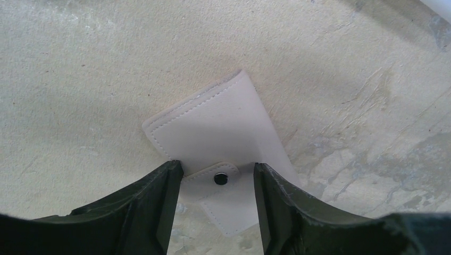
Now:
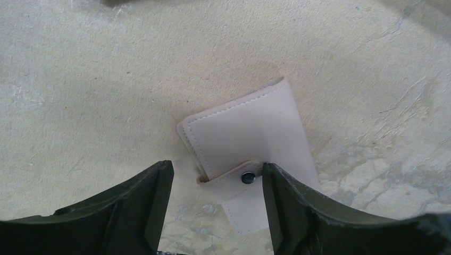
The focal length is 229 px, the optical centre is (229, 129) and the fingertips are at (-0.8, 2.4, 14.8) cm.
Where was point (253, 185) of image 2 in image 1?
[226, 186]
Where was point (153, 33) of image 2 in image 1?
[108, 24]
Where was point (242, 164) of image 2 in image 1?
[213, 165]
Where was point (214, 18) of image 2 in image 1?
[172, 10]
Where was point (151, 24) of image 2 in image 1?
[106, 15]
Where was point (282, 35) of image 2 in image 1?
[241, 26]
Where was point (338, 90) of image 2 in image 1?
[300, 81]
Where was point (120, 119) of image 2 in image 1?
[77, 115]
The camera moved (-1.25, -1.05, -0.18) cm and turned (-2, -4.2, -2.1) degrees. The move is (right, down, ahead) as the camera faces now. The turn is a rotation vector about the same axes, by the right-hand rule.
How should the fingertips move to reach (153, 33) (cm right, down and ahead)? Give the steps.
In image 1: (108, 24)
Lens distortion: small
Without the rotation = (108, 24) rotated by (2, 4.2, 2.1) degrees = (131, 14)
Parallax in x = 131 - 153 = -22 px
Pixels from centre = 131 - 229 = -98 px
Depth = (focal length * move right - pixels from centre * move ahead) / parallax = (229 * (-1.25) - (-98) * (-0.18)) / (-22) = (-286.25 - 17.64) / (-22) = -303.89 / (-22) = 13.8 cm
Right of the camera = (x - centre x) * depth / focal length = (153 - 229) * 13.8 / 229 = -4.6 cm
Down from the camera = (y - centre y) * depth / focal length = (33 - 129) * 13.8 / 229 = -5.8 cm
Offset = (right, down, depth) - fingertips = (-4.6, -5.8, 13.8) - (-0.8, 2.4, 14.8) = (-3.8, -8.2, -1.0) cm
Is that point where the fingertips would close? no
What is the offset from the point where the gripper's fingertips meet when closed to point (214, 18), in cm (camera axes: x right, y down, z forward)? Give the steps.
In image 1: (172, 10)
Lens distortion: small
Without the rotation = (172, 10) rotated by (2, 4.2, 2.1) degrees = (193, 0)
Parallax in x = 193 - 214 = -21 px
Pixels from centre = 193 - 229 = -36 px
Depth = (focal length * move right - pixels from centre * move ahead) / parallax = (229 * (-1.25) - (-36) * (-0.18)) / (-21) = (-286.25 - 6.48) / (-21) = -292.73 / (-21) = 13.9 cm
Right of the camera = (x - centre x) * depth / focal length = (214 - 229) * 13.9 / 229 = -0.9 cm
Down from the camera = (y - centre y) * depth / focal length = (18 - 129) * 13.9 / 229 = -6.7 cm
Offset = (right, down, depth) - fingertips = (-0.9, -6.7, 13.9) - (-0.8, 2.4, 14.8) = (-0.1, -9.1, -0.9) cm
Is that point where the fingertips would close? no
